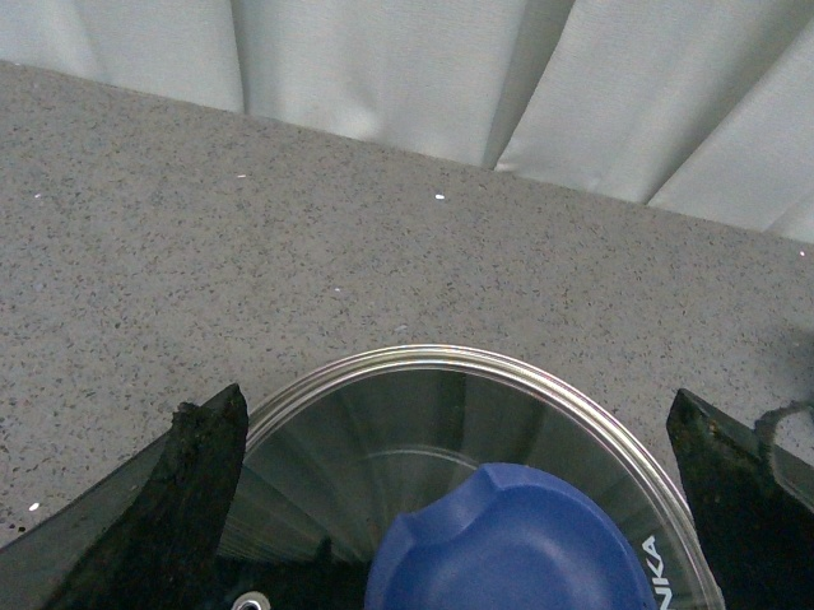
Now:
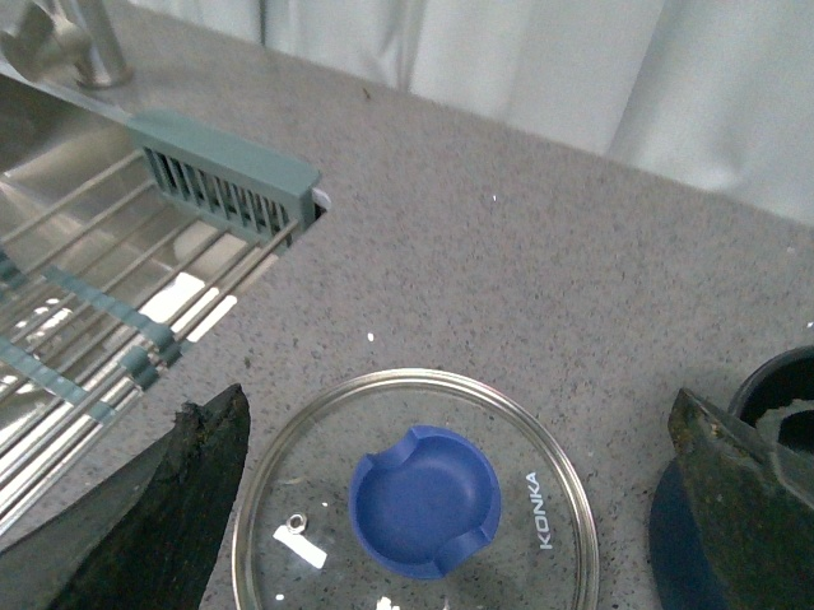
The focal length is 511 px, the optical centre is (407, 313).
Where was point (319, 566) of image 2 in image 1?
out of view
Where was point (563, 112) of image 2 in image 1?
[164, 62]
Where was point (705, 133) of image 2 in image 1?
[327, 73]
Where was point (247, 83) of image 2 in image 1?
out of view
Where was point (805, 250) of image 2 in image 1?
[453, 195]
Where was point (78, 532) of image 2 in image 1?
on the gripper
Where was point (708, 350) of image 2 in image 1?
[329, 349]
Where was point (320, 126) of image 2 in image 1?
out of view
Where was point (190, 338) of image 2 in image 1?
out of view
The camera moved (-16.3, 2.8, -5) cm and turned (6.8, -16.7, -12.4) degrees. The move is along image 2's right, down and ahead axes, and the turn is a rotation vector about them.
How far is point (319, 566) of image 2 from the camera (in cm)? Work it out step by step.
Match in image 1: out of view, so can't triangulate
Depth ≈ 23.3 cm
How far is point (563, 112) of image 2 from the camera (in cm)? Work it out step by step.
Match in image 1: (164, 62)
Lens distortion: small
Corrected for the turn = (164, 62) rotated by (-6.8, 16.7, 12.4) degrees = (380, 123)
Shift in x = 380 - 563 = -183 px
Pixels from centre = 380 - 407 = -27 px
Depth = (focal length × move right - pixels from centre × move ahead) / shift = (511 × (-16.3) - (-27) × (-5)) / (-183) = (-8329.3 - 135) / (-183) = -8464.3 / (-183) = 46.3 cm
